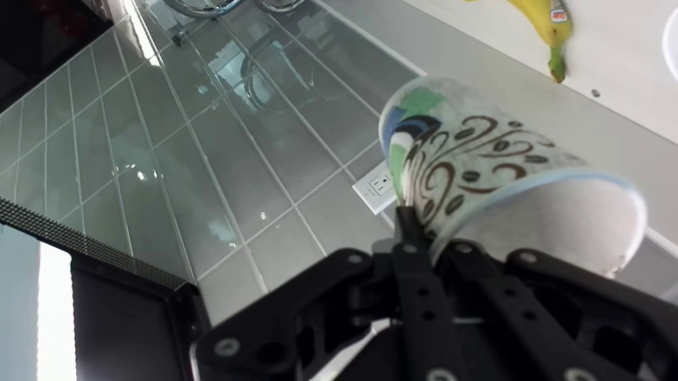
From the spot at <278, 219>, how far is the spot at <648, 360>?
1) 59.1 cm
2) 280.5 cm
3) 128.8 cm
1
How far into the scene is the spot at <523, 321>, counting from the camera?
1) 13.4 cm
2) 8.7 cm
2
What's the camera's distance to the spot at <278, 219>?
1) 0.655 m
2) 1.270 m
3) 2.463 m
1
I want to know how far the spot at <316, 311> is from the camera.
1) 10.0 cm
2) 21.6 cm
1
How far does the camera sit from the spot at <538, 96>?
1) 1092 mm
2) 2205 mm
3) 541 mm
3
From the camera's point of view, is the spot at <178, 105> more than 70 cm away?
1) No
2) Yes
2
